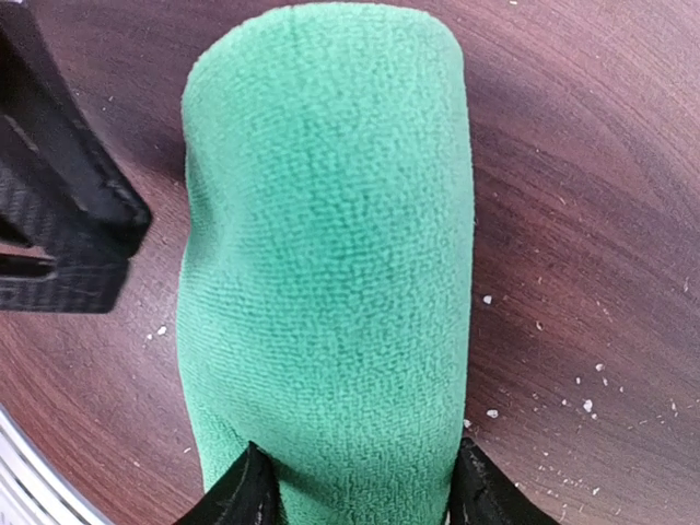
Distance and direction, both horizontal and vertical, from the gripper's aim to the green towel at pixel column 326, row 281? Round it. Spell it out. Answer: one centimetre to the left, six centimetres up
